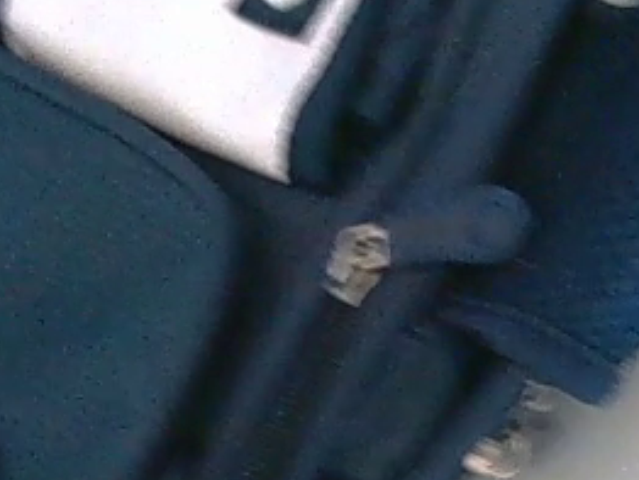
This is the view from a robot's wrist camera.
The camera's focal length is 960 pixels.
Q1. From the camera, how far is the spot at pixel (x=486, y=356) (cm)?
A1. The camera is 17.4 centimetres from the spot at pixel (x=486, y=356).

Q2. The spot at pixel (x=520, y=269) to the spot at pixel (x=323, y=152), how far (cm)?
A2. About 5.3 centimetres.

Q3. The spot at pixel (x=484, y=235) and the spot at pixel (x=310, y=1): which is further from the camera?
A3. The spot at pixel (x=310, y=1), by depth.

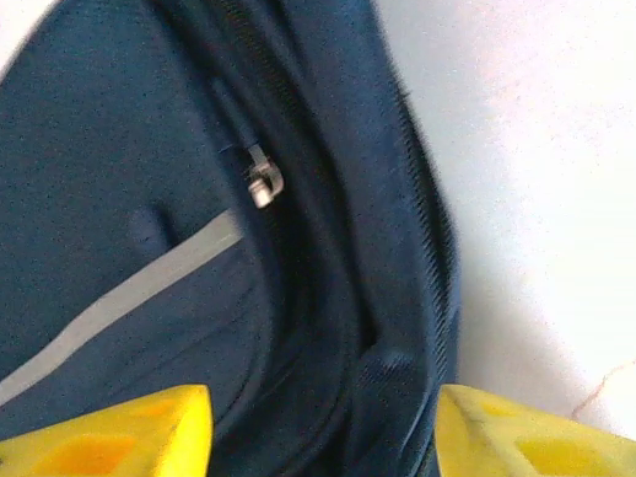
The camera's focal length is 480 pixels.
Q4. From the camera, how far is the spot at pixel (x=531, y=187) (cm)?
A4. The camera is 15.6 centimetres from the spot at pixel (x=531, y=187).

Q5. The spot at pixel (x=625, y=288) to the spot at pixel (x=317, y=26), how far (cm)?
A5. About 12.0 centimetres.

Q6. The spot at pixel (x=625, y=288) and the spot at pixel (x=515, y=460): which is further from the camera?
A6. The spot at pixel (x=625, y=288), by depth.

